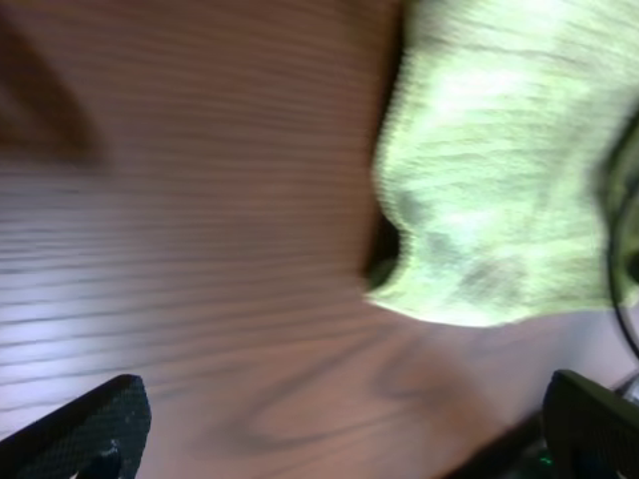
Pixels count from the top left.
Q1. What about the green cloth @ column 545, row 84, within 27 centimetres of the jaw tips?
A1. yes

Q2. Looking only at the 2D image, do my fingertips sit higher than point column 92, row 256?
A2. no

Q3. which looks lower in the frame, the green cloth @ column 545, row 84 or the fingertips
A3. the fingertips

